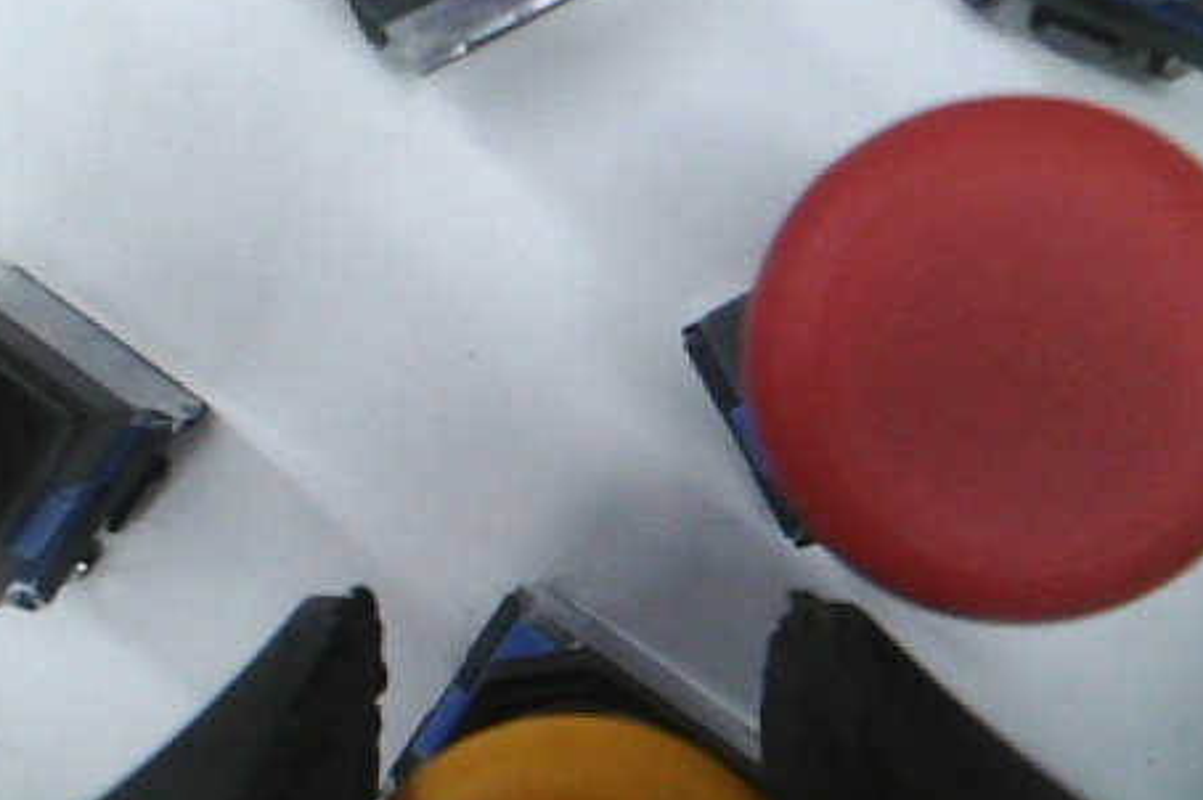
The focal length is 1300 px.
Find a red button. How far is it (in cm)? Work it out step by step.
Position in the image: (1018, 356)
Edges: (885, 131), (1136, 598)
Apparent size = sqrt((1136 - 885)^2 + (598 - 131)^2) = 530 px
Real size: about 3.8 cm
Distance = focal length * real size / apparent size = 1300 * 3.8 / 530 = 9.3 cm
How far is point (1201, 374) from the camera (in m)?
0.091
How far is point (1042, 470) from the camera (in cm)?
9.2
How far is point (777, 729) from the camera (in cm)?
12.5
